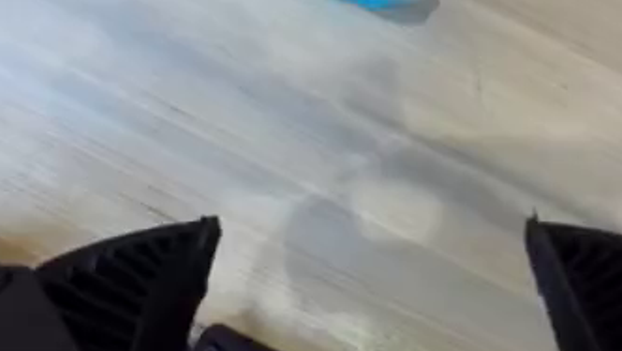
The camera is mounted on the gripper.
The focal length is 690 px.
The distance from the camera to the surface at 583,19 comes out to 39.3cm.
The distance from the camera to the surface at 493,158 comes out to 40.5cm.
The distance from the camera to the surface at 583,92 comes out to 39.7cm.
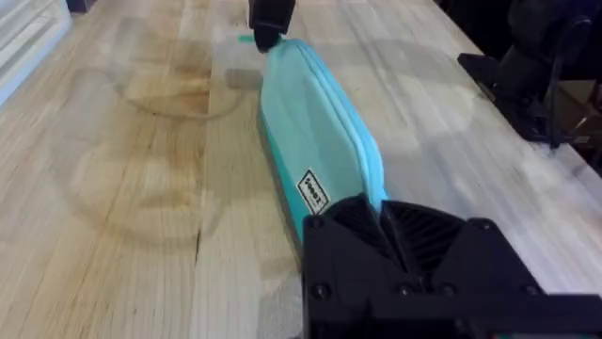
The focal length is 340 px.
The distance from the camera to the surface at 348,314 comes out to 10.0cm.
The distance from the camera to the surface at 221,211 comes out to 27.3cm.
The distance from the camera to the surface at 428,71 comes out to 50.8cm.
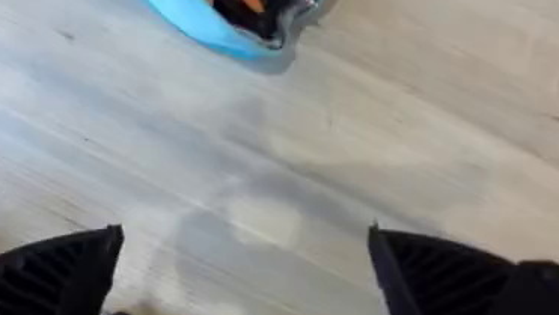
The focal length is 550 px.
The distance from the camera to the surface at 427,207 comes out to 42.1cm.
The distance from the camera to the surface at 377,18 comes out to 41.6cm.
The distance from the camera to the surface at 375,3 comes out to 41.6cm.
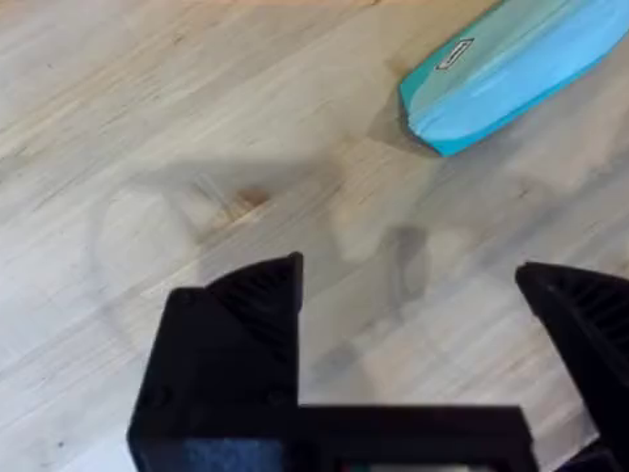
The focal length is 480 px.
The distance from the camera to the surface at 509,193 comes out to 44.1cm.
The distance from the camera to the surface at 63,411 comes out to 37.6cm.
The distance from the camera to the surface at 392,303 comes out to 42.1cm.
